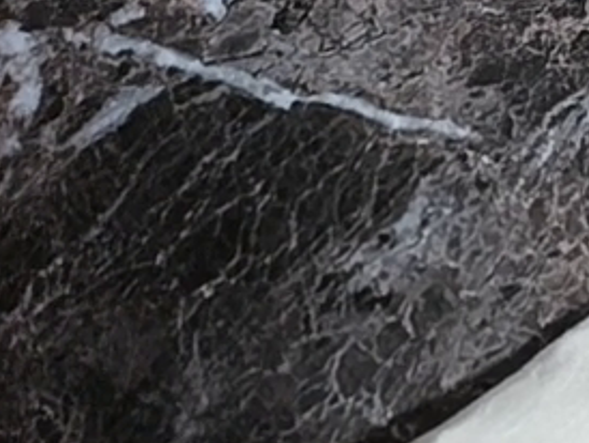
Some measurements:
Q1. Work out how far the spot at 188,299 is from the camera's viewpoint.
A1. Depth: 13.1 centimetres.

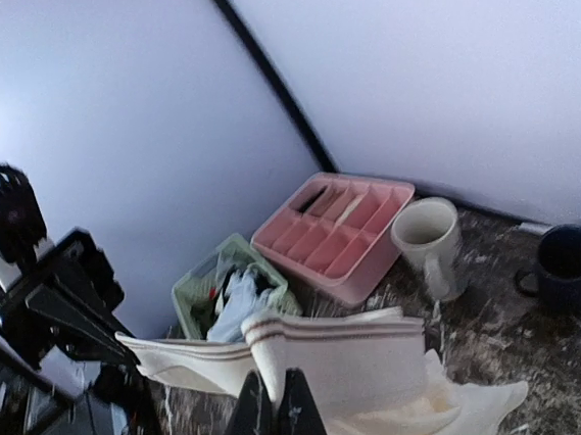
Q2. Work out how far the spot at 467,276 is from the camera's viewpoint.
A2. Depth: 48.2 centimetres.

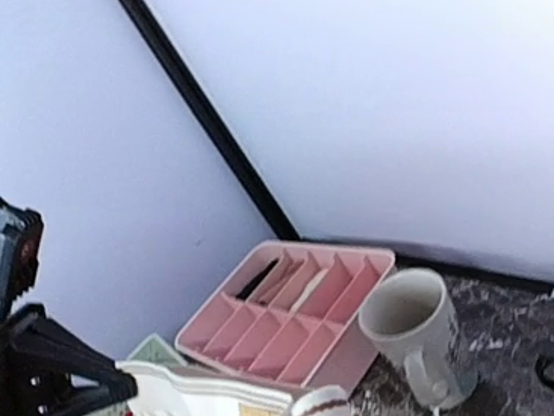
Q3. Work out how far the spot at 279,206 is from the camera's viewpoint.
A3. Depth: 102.5 centimetres.

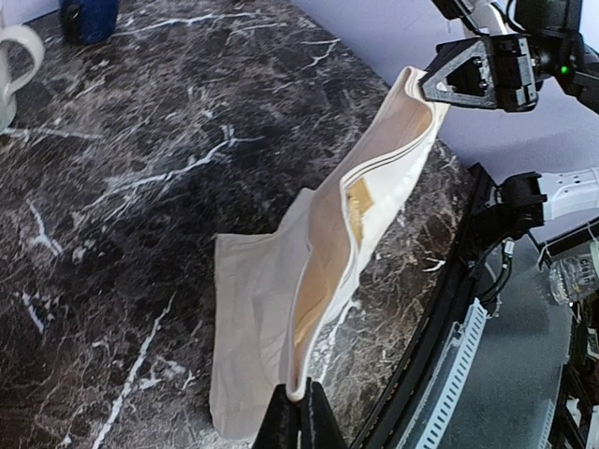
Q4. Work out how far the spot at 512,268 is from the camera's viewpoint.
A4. Depth: 54.7 centimetres.

